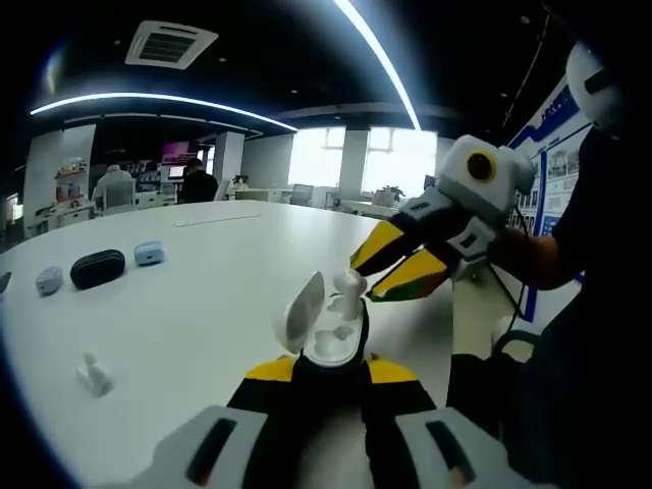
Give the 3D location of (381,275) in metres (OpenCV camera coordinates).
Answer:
(0.069, 0.026, 0.284)

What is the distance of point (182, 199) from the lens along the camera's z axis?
1.875 metres

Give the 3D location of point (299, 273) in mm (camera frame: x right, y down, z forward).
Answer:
(-39, 21, 263)

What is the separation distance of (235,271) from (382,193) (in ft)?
8.071

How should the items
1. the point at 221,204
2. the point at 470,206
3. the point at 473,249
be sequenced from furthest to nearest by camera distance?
the point at 221,204, the point at 470,206, the point at 473,249

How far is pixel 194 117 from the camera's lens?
3649mm

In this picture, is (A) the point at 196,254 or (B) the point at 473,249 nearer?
(B) the point at 473,249

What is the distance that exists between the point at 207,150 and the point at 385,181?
566.9cm

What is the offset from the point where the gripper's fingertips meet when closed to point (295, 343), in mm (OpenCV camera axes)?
(-13, -12, -37)

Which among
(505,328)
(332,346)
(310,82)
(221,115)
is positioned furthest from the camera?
(221,115)

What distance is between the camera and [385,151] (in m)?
4.276

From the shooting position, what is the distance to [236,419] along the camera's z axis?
0.165 ft

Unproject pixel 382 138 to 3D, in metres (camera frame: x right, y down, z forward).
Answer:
(1.175, -2.675, 4.255)

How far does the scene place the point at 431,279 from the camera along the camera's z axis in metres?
0.118

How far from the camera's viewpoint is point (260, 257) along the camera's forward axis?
30.1 cm

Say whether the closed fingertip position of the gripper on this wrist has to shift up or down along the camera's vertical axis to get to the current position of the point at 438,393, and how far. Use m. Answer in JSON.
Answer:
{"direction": "down", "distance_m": 0.036}

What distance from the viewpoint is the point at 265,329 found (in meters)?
0.153

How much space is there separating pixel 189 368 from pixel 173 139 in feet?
24.347

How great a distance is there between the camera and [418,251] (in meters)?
0.129

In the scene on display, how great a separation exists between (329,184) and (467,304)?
4179mm

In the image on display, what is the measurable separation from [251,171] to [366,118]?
12.410ft

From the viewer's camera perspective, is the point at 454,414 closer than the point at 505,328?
Yes

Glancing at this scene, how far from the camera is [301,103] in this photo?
367.1 centimetres

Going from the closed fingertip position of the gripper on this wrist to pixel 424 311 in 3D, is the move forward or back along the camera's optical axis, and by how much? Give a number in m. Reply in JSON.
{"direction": "forward", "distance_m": 0.081}

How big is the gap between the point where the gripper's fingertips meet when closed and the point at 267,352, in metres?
0.043

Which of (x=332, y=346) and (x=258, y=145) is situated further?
(x=258, y=145)

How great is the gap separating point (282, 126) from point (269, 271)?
6.204m
